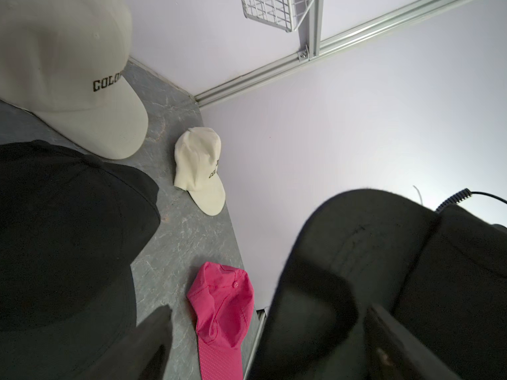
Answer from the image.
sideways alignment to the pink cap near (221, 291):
left: 0.09 m
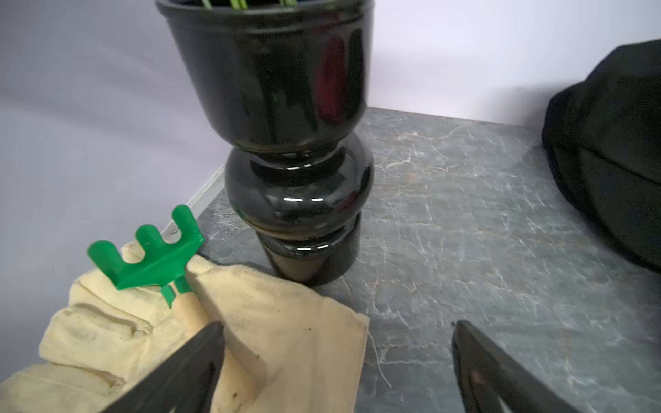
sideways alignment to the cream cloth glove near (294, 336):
left: 0.03 m
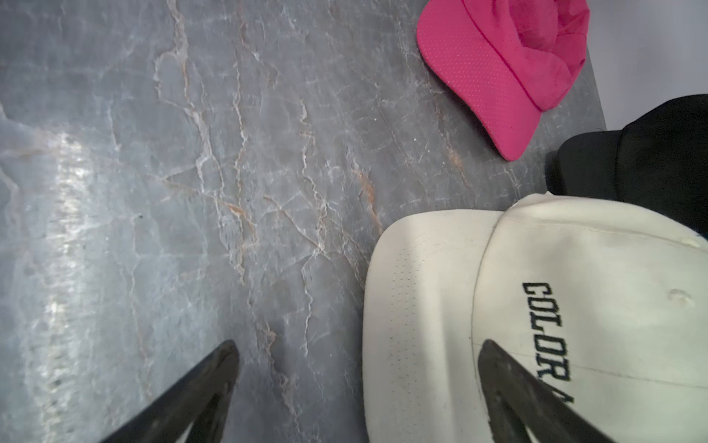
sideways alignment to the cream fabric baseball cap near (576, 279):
right: 0.12 m
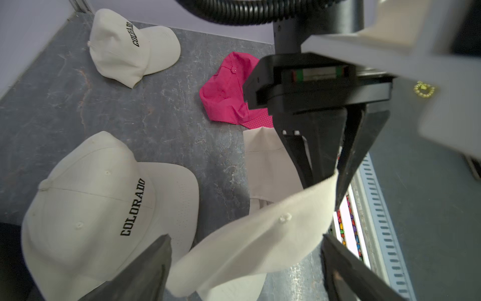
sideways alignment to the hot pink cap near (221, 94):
left: 0.05 m
